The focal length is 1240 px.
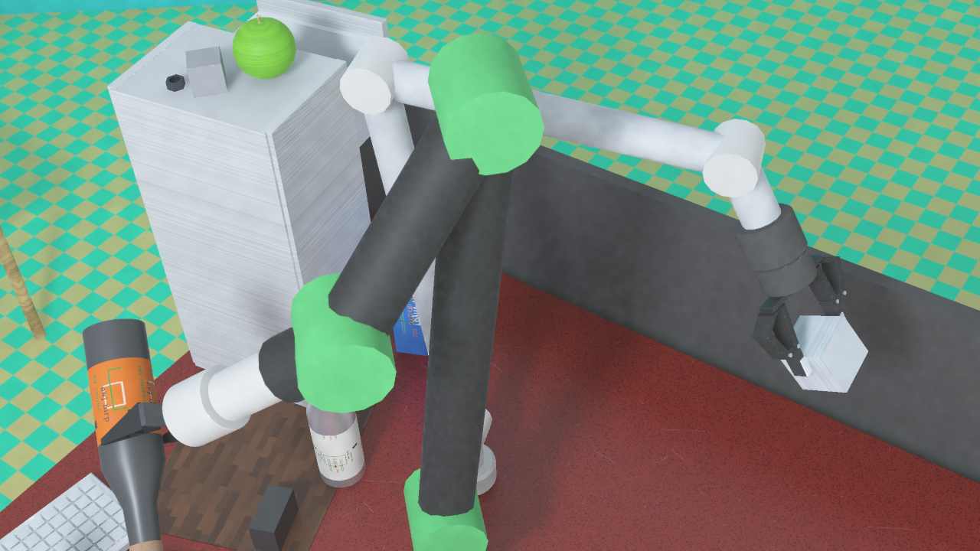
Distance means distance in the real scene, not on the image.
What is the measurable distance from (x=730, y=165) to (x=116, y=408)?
62.2 centimetres

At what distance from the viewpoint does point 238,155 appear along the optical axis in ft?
4.66

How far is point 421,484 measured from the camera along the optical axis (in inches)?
51.40

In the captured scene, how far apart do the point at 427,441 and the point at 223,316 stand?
0.51 meters

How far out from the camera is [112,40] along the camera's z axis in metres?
3.93

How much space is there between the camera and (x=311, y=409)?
1525mm

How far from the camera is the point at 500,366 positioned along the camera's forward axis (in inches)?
68.86

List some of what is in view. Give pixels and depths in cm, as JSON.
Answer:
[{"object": "cube", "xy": [828, 353], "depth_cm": 124.5}]

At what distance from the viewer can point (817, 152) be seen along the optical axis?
3.33m

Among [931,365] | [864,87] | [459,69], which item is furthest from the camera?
[864,87]

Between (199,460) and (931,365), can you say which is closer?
(931,365)

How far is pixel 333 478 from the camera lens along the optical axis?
5.225 ft

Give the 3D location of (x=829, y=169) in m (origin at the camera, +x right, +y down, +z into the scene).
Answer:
(0.896, -0.280, 3.270)

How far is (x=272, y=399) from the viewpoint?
1.07 m

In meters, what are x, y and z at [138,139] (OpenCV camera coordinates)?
(-0.422, -0.163, 1.491)

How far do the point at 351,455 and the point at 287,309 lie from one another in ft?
0.66

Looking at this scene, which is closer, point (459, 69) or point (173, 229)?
point (459, 69)

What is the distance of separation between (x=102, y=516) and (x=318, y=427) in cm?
30.5
